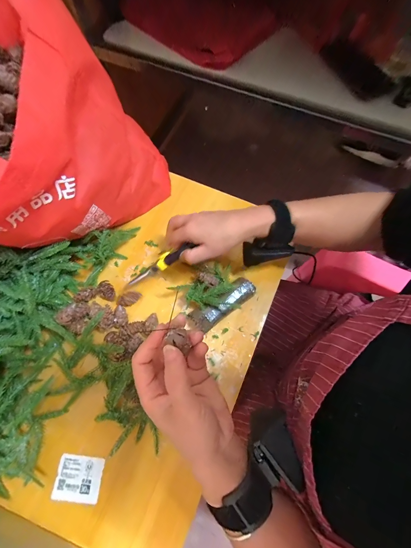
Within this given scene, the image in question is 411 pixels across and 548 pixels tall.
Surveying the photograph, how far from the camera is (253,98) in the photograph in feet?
1.665

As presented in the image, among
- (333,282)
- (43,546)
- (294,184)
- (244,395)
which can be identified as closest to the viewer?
(43,546)

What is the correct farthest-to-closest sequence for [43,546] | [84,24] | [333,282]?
[84,24], [333,282], [43,546]

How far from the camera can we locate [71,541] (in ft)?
0.971

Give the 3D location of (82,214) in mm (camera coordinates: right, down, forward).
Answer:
(-166, -81, 328)

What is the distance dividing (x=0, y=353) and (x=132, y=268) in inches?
7.95

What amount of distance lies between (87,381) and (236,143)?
0.645 m

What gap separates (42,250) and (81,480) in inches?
12.20

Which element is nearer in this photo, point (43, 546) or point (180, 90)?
point (43, 546)

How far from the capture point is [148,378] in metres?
0.214

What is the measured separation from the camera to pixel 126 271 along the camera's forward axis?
1.354 ft

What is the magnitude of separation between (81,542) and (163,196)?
19.77 inches

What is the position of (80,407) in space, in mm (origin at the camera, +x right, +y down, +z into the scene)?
(-180, 192, 348)

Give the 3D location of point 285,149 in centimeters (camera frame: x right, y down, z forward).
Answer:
(20.2, -31.6, 61.4)

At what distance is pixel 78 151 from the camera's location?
295 mm

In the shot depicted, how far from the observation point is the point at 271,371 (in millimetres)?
432

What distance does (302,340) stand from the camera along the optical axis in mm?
429

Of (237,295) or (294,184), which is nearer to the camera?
(237,295)

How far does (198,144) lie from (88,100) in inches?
18.11

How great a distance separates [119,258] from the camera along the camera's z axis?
423 millimetres

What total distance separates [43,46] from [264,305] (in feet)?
1.381

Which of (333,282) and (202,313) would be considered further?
(333,282)

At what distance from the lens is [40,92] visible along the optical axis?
24.1 cm
